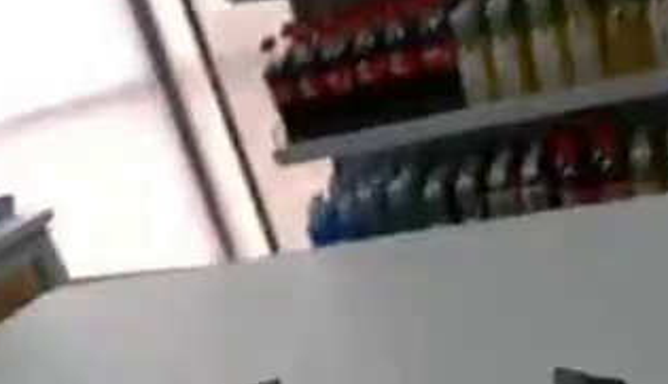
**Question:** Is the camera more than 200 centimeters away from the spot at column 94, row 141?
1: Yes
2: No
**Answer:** 1

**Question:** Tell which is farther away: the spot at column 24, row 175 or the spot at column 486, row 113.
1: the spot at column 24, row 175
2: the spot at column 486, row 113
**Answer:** 1

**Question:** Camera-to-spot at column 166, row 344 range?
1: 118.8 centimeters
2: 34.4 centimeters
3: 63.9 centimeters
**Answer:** 3

